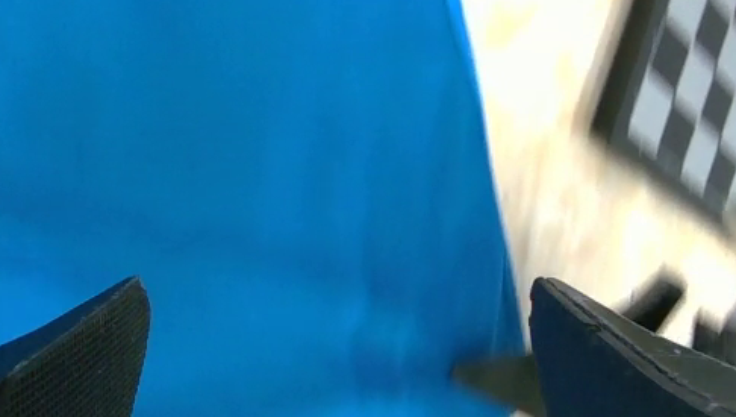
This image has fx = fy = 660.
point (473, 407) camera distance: 36.4 cm.
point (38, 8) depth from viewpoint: 20.2 cm.
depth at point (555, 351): 13.3 cm.
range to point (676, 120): 41.2 cm.
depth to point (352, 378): 30.7 cm.
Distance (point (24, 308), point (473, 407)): 24.2 cm.
